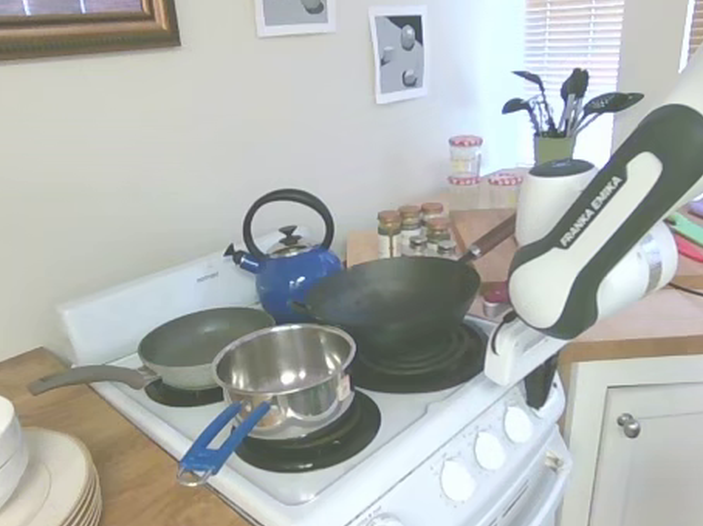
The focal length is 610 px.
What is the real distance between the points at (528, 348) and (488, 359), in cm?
5.0
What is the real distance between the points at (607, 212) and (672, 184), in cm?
5.6
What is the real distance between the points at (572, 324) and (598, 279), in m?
0.055
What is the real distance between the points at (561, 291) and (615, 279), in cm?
5.6
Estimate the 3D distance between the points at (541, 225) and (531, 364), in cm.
18.6
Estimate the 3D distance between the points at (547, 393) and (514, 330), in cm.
17.0
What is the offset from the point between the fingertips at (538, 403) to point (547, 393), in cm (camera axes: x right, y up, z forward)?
0.7, 1.6, -1.7
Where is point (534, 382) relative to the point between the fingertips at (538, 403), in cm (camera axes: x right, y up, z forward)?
-1.6, 3.4, -3.6
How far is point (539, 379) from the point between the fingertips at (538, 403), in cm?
6.4
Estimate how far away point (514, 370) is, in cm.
72.4
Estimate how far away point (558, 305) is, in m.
0.559
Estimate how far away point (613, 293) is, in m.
0.566
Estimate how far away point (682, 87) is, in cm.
45.2
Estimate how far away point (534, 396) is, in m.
0.821
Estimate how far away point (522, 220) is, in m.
0.679
